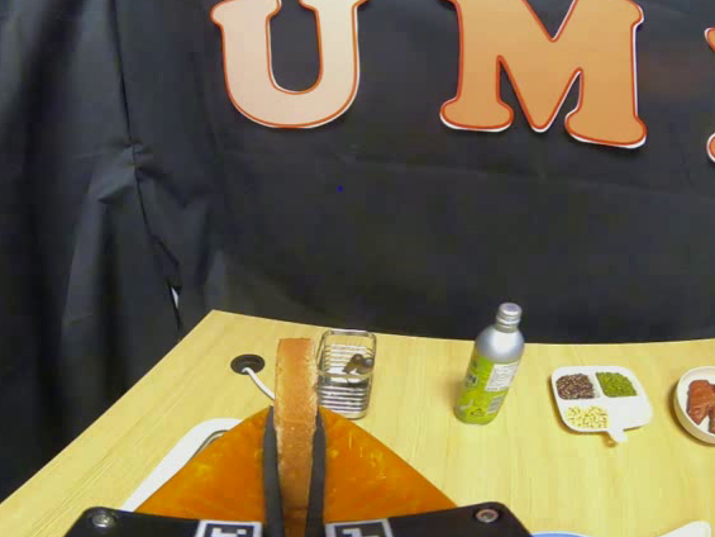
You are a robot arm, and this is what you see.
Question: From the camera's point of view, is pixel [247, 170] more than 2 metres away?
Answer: no

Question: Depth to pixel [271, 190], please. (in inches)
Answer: Around 32.2 inches.

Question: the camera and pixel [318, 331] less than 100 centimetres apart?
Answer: yes

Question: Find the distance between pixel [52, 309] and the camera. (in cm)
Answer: The depth is 66.5 centimetres.

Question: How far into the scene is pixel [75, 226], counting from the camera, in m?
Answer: About 0.695 metres from the camera.

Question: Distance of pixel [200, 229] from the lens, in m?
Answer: Close to 0.947 metres.

